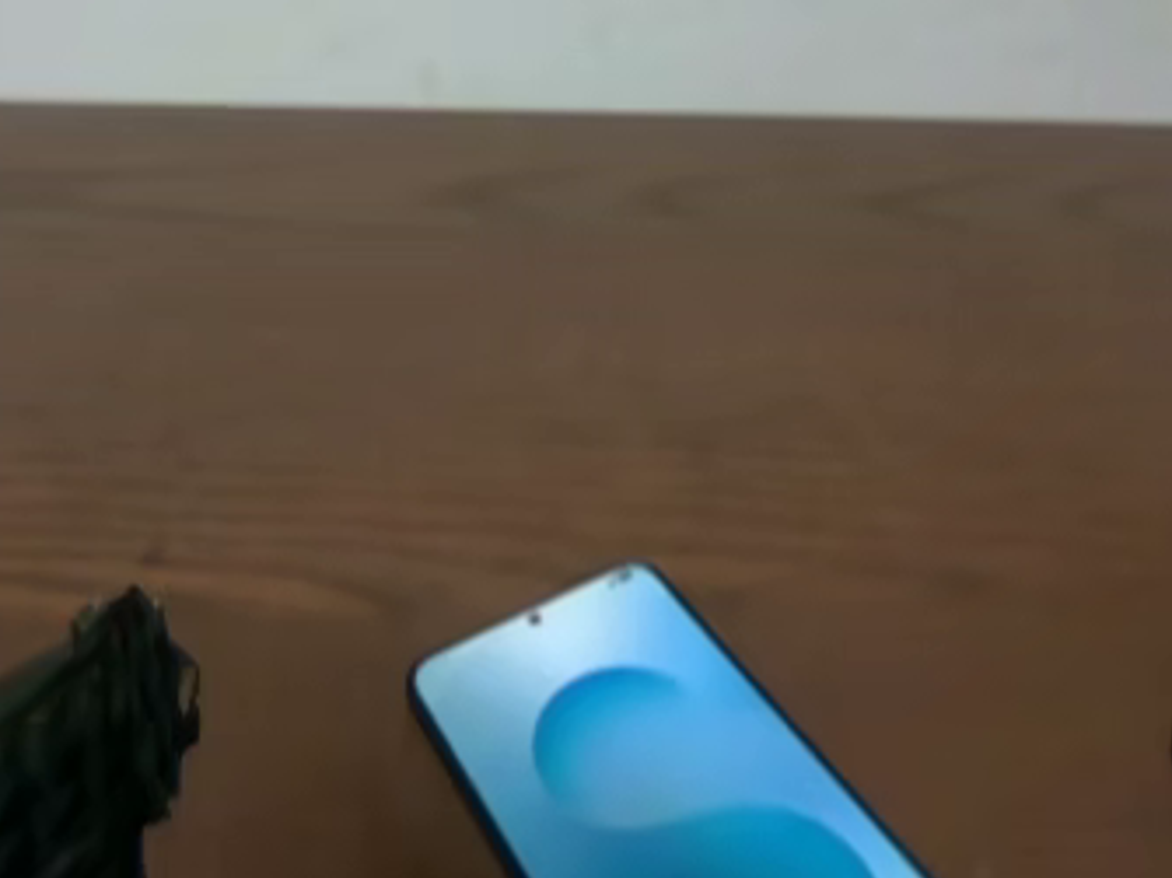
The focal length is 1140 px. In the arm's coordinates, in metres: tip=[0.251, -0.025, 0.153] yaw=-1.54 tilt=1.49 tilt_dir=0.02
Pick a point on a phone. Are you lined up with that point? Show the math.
Phone: at (662, 802)
Going straight down, the gripper lands: below the image
Error right in the image ≈ 0.006 m
Error up in the image ≈ 0.100 m
Image right, in the arm's axes = (cos(yaw), sin(yaw)) = (cos(-1.54), sin(-1.54)) = (0.031, -1.000)
Image up, in the arm's axes = (-sin(yaw), cos(yaw)) = (1.000, 0.031)
Move = error right × image right + error up × image up = 0.006 × (0.031, -1.000) + 0.100 × (1.000, 0.031) = (0.100, -0.003) m
Goal = tip + move = (0.251, -0.025) + (0.100, -0.003) = (0.351, -0.028) m
Distance to move = √(0.100² + (-0.003)²) = 0.100 m
Lined up (within 0.02 m)? 0.100 ≥ 0.02, so no
